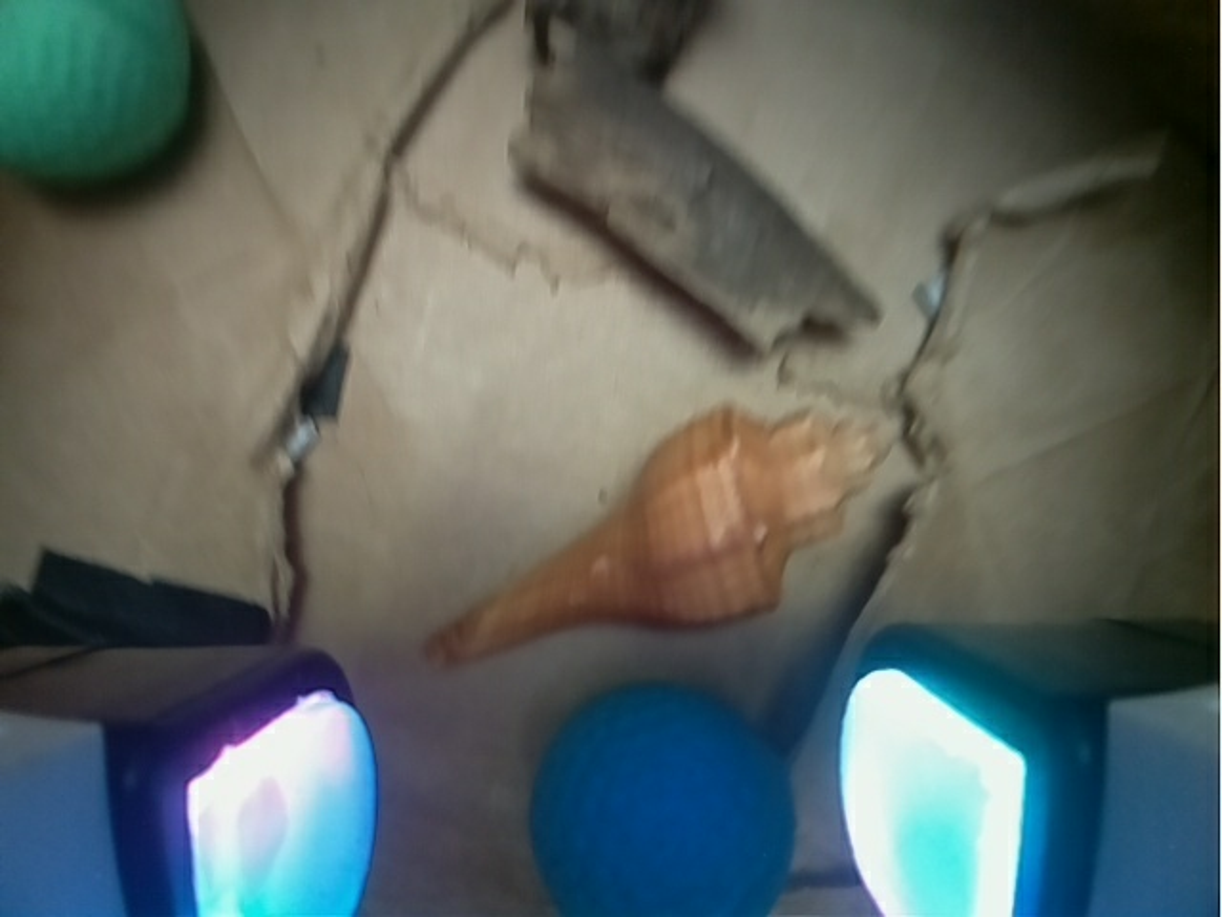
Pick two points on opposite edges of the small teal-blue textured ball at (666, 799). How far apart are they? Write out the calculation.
Real size ≈ 3.9 cm
Endpoints: (533, 799), (791, 799)
Apparent size = 791 - 533 = 258 px
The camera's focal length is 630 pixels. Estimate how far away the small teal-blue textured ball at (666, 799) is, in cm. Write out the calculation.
Distance from the camera = focal length × real size / apparent size = 630 × 3.9 / 258 = 9.5 cm
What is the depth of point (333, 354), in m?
0.111
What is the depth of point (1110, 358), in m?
0.110
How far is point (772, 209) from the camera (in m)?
0.100
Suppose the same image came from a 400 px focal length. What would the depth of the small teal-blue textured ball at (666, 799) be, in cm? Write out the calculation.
Distance from the camera = focal length × real size / apparent size = 400 × 3.9 / 258 = 6.0 cm
